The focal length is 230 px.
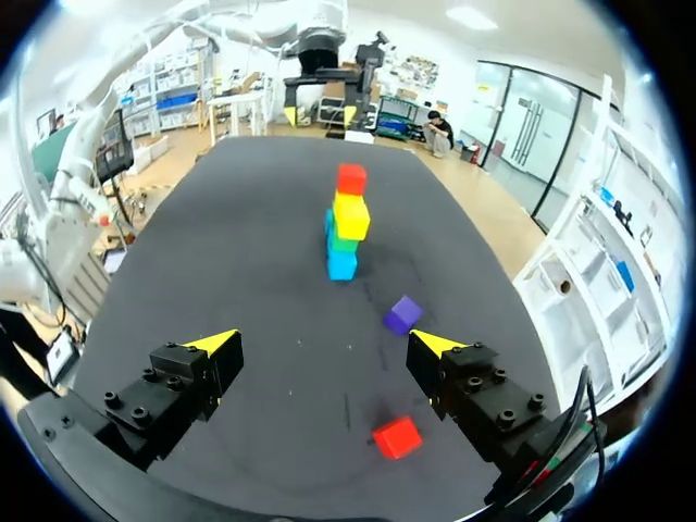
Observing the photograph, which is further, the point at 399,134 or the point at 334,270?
the point at 399,134

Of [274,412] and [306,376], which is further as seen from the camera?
[306,376]

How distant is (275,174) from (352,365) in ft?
1.38

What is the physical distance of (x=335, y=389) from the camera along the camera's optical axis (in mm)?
196

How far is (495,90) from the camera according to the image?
2866 millimetres

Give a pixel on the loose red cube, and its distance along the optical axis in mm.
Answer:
(397,438), 139 mm

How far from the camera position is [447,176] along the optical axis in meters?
2.80

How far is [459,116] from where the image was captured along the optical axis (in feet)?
12.64

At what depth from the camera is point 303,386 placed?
0.19 metres

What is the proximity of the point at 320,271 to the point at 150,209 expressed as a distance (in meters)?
1.98

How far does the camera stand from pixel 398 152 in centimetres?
71.5

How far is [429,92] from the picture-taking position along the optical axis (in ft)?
11.63

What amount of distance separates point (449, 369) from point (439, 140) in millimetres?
4074

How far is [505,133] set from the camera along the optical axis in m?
3.12

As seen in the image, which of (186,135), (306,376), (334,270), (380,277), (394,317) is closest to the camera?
(306,376)

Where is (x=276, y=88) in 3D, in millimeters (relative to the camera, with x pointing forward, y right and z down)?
(3107, -961, -2821)

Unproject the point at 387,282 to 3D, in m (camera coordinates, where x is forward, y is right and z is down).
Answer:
(0.304, 0.074, 0.039)

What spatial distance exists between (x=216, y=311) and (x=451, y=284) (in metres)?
0.33
